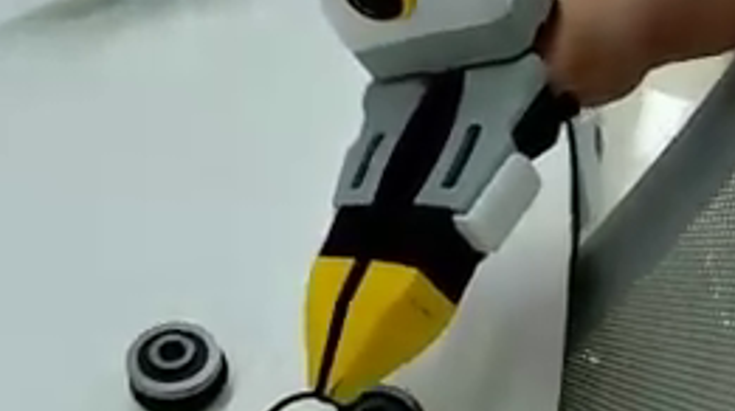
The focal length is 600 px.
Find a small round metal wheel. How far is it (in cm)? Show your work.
Pixel: (176, 361)
Edge pixels: (128, 371), (226, 371)
Size in the image = 226 - 128 = 98 px
Physical size ≈ 4.2 cm
Distance from the camera = focal length · physical size / size in the image = 600 · 4.2 / 98 = 25.7 cm
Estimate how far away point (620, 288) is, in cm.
30.1
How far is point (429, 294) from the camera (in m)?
0.180
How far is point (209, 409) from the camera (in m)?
0.252
